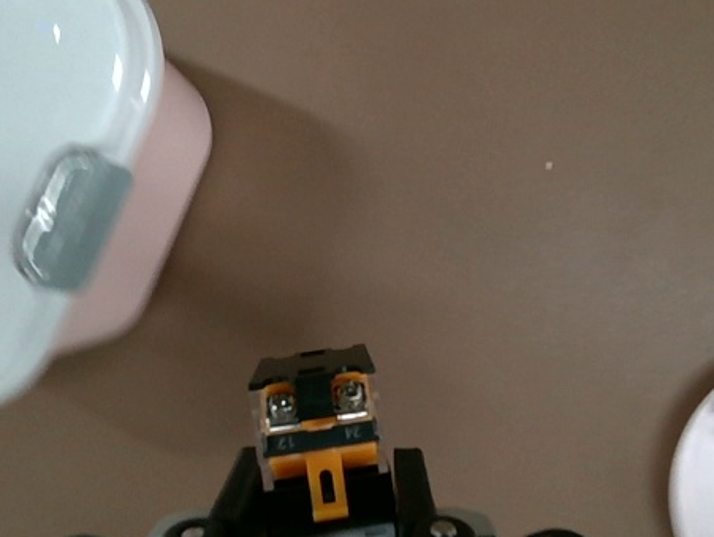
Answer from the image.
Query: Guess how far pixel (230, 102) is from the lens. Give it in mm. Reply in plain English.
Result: The camera sees pixel (230, 102) at a depth of 436 mm.
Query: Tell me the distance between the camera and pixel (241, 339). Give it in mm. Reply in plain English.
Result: The camera's distance to pixel (241, 339) comes out to 428 mm.
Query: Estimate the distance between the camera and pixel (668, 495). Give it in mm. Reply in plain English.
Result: In this image, the depth of pixel (668, 495) is roughly 377 mm.
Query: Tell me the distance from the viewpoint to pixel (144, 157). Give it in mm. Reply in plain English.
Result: From the lens, pixel (144, 157) is about 319 mm away.
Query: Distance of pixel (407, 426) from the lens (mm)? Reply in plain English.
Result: Pixel (407, 426) appears at a camera distance of 407 mm.
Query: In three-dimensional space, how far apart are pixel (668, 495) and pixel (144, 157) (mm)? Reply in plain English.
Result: As the crow flies, pixel (668, 495) to pixel (144, 157) is 368 mm.
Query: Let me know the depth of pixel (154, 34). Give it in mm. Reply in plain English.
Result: Pixel (154, 34) appears at a camera distance of 289 mm.
